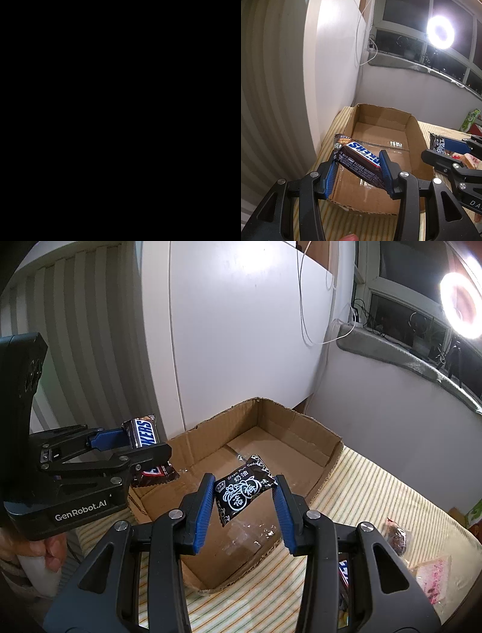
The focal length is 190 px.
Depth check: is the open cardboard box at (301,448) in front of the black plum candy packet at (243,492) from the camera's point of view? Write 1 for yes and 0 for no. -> 0
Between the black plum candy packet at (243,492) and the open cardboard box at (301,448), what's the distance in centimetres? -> ~20.7 cm.
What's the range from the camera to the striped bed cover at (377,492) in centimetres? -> ~22.9 cm.
